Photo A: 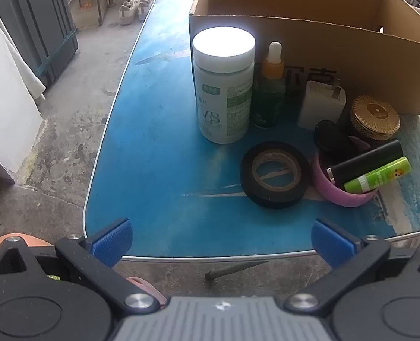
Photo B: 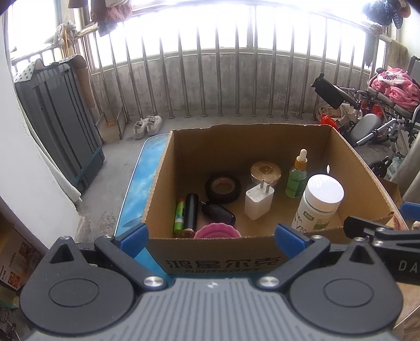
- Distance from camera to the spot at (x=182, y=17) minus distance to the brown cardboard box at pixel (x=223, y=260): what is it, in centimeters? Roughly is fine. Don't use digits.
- Ninety-two centimetres.
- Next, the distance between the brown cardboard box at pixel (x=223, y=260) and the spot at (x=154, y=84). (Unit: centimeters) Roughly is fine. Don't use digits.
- One hundred seventy-three centimetres.
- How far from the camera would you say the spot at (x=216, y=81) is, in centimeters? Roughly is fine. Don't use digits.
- One hundred fifty-three centimetres.
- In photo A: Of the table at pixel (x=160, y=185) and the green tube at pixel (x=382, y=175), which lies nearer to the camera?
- The green tube.
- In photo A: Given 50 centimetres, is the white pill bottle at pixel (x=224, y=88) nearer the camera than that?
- Yes.
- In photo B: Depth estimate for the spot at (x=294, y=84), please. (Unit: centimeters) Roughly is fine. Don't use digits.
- One hundred forty-six centimetres.
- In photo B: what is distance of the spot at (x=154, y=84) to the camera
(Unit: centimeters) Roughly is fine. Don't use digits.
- One hundred fifty-seven centimetres.
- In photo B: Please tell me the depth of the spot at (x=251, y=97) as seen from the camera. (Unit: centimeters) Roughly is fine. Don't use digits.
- One hundred sixty-one centimetres.
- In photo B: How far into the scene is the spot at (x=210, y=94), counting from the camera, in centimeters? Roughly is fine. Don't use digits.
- One hundred sixty-three centimetres.
